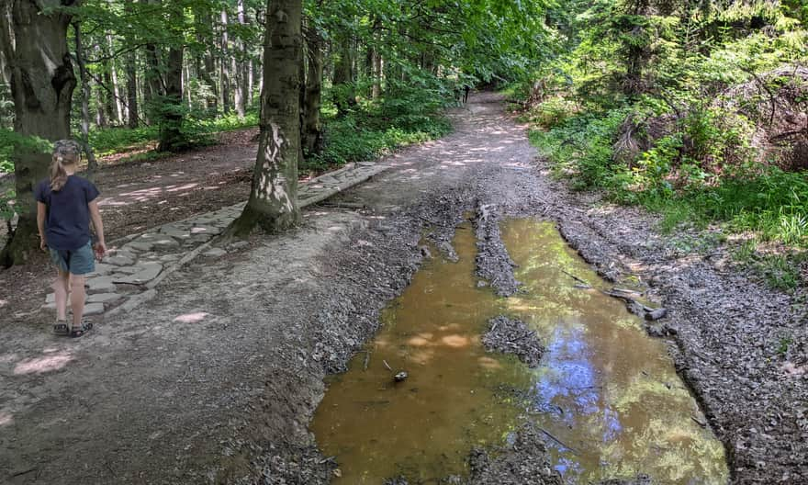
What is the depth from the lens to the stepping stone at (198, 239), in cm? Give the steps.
Edge pixels: (185, 239), (213, 238)
True span across the view ~ 38.8 cm
Span in pixels = sqrt((213 - 185)**2 + (239 - 238)**2) = 28 px
Focal length ~ 490 px
Distance from the camera = focal length * true span / span in pixels = 490 * 38.8 / 28 = 679.0 cm
